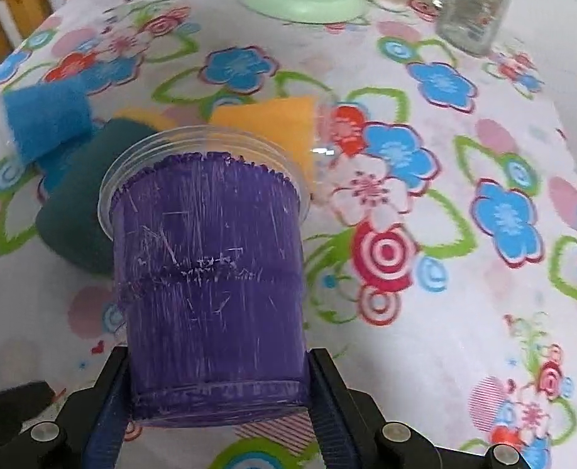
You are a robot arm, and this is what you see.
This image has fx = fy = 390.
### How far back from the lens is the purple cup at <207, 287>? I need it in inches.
Around 3.6 inches.

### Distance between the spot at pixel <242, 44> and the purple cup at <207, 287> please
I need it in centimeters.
Around 37.2 centimeters.

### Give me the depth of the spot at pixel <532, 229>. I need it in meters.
Around 0.300 meters.

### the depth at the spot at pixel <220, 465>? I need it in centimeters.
Around 19.1 centimeters.

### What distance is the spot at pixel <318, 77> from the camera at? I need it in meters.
Around 0.368 meters.

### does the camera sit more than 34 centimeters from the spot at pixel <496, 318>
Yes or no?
No.

